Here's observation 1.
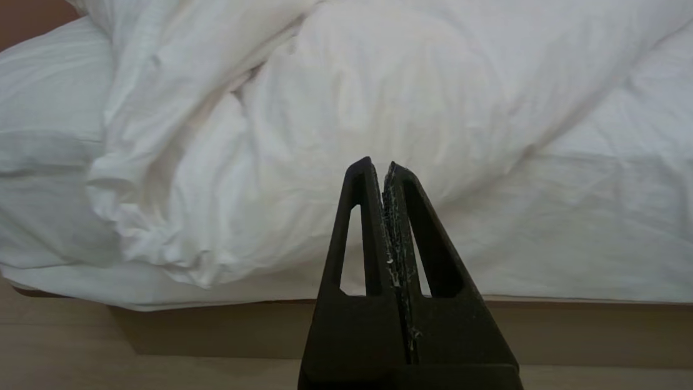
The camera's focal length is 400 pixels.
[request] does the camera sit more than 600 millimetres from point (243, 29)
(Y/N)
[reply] N
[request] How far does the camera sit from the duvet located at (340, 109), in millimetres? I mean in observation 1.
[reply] 350
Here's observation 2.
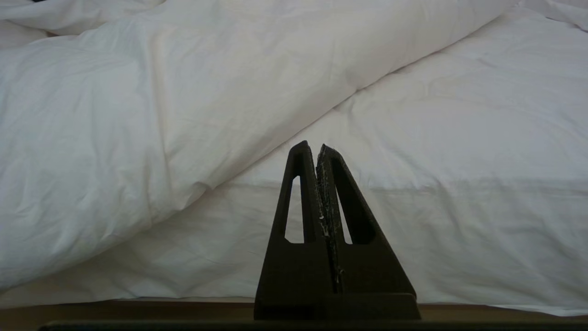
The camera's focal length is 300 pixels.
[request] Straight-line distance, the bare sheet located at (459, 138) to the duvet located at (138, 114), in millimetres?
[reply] 378
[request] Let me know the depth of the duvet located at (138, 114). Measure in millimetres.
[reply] 312
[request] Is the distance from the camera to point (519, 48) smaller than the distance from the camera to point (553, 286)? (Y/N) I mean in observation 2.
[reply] N
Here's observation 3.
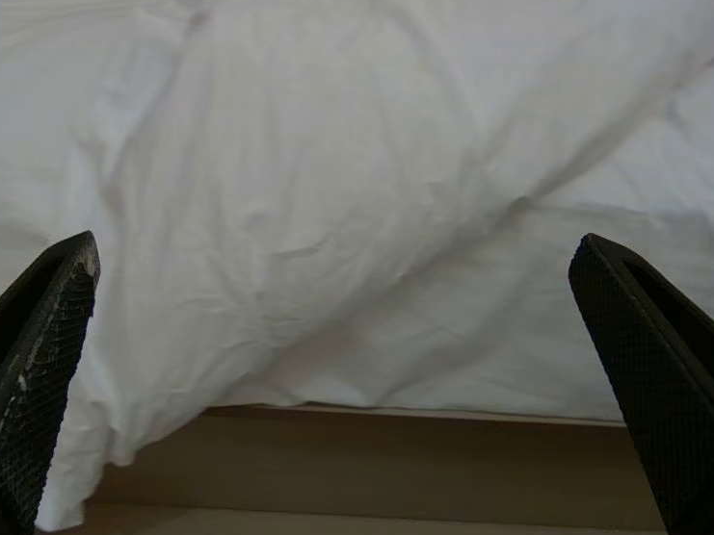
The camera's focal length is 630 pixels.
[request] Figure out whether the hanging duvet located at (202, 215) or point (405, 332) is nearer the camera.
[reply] hanging duvet located at (202, 215)
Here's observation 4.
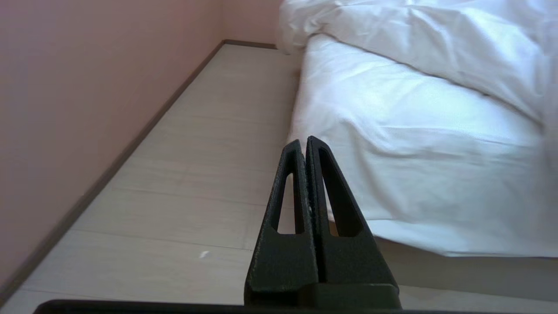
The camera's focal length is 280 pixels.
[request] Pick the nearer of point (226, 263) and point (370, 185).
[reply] point (370, 185)
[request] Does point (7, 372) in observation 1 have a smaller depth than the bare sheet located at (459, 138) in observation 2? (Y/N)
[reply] N
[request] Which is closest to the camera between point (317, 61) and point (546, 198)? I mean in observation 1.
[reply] point (317, 61)
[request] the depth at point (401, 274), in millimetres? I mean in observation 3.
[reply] 473
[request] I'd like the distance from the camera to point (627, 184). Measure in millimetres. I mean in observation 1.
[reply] 453
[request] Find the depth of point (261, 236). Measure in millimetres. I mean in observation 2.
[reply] 390
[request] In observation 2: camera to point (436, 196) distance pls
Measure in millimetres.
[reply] 348
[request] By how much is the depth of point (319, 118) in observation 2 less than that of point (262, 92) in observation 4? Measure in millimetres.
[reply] 1401
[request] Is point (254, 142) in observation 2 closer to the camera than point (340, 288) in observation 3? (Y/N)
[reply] Y
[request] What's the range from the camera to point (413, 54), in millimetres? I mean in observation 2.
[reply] 523
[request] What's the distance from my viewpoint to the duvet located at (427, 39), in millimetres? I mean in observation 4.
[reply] 608
